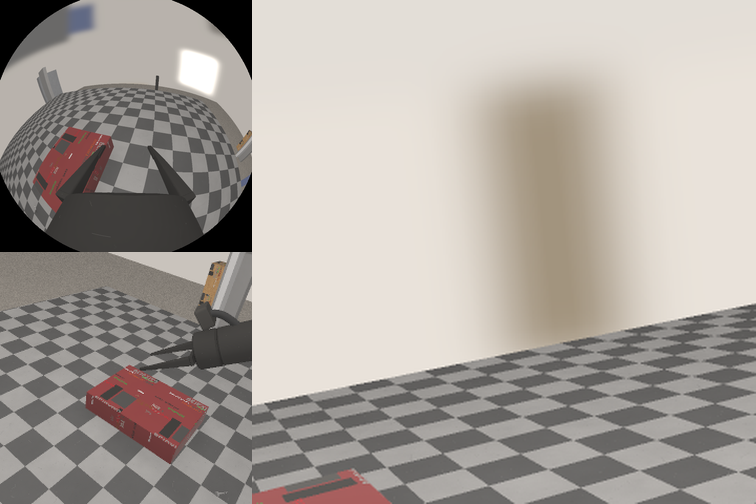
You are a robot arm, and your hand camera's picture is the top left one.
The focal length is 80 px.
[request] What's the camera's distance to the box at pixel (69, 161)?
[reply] 11.8 cm
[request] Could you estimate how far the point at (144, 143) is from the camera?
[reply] 19.0 cm
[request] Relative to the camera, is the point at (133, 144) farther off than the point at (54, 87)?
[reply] no
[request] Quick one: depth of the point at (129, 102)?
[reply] 35.3 cm
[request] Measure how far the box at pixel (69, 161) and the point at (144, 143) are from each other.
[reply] 16.4 cm
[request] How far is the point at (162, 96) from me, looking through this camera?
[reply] 39.3 cm
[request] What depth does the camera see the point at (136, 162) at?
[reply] 15.6 cm
